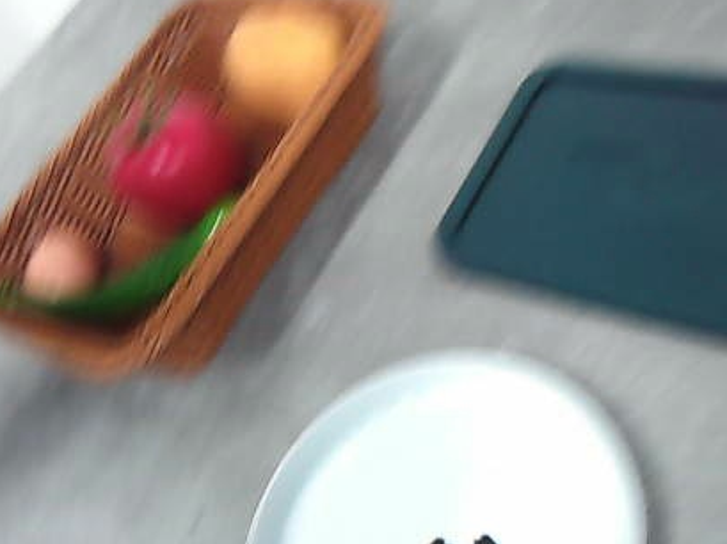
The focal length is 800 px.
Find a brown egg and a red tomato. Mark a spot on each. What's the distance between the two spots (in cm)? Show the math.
Brown egg: at (63, 267), depth ~ 50.3 cm
Red tomato: at (178, 160), depth ~ 48.8 cm
Difference across the image ~ 10.0 cm
Depth difference = 50.3 - 48.8 = 1.5 cm
Distance = sqrt(difference across the image**2 + depth difference**2) = sqrt(10.0**2 + 1.5**2) = 10.1 cm
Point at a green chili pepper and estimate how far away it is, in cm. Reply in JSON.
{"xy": [137, 290], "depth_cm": 48.3}
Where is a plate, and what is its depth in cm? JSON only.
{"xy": [457, 447], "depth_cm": 38.8}
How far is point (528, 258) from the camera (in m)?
0.433
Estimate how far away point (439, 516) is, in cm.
37.4
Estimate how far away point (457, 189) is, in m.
0.483
